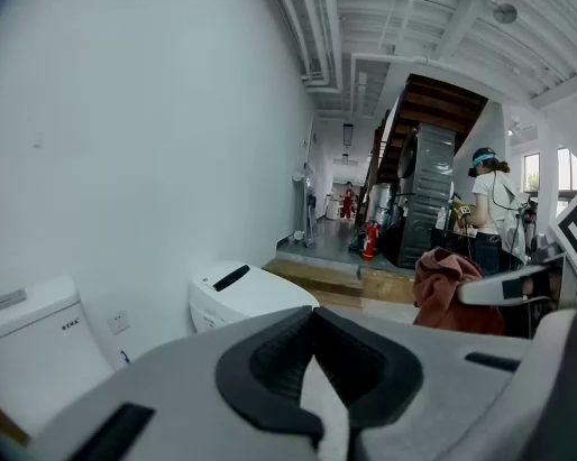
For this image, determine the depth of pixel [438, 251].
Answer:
Roughly 0.16 m from the viewpoint.
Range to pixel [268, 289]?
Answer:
Approximately 0.85 m.
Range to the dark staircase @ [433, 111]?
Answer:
1.59 m.
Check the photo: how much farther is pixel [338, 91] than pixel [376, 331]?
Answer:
Something like 1.82 m.
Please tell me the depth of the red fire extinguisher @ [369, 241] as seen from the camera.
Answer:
I'd say 1.86 m.
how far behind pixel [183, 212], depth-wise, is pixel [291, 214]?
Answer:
It's 1.65 m deeper.
